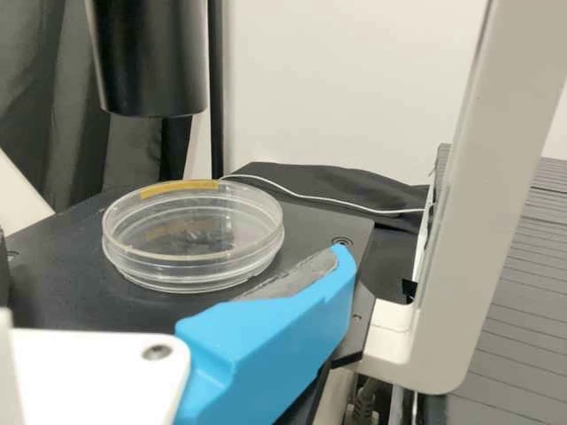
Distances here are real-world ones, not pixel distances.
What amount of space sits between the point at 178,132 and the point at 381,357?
0.763 metres

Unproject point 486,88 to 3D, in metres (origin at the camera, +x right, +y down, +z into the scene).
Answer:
(0.048, -0.029, 0.095)

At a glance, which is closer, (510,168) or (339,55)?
(510,168)

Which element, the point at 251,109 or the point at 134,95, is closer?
the point at 134,95

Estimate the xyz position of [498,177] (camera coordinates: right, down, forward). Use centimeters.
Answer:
(5.5, -0.9, 10.2)

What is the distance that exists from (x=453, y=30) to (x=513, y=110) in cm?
63.7

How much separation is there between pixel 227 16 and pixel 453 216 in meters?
0.747

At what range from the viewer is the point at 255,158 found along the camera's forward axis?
2.731 feet

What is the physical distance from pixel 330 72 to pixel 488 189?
66.5 centimetres

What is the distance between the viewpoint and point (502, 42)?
0.297 feet

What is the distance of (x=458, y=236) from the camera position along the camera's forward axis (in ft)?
0.366

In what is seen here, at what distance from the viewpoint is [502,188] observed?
103 mm

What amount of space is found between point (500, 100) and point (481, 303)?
58 mm

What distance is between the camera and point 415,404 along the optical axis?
146mm

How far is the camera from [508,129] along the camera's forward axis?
0.097 metres

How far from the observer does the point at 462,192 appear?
106mm

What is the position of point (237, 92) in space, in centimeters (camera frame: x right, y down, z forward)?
(-9.0, -23.6, 79.2)

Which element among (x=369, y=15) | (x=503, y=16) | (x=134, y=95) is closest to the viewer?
(x=503, y=16)

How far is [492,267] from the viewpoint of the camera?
0.112 meters

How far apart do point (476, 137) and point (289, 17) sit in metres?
0.694

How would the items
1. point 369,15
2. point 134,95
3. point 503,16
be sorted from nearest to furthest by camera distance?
1. point 503,16
2. point 134,95
3. point 369,15

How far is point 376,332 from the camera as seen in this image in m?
0.149

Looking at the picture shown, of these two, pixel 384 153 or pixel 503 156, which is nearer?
pixel 503 156
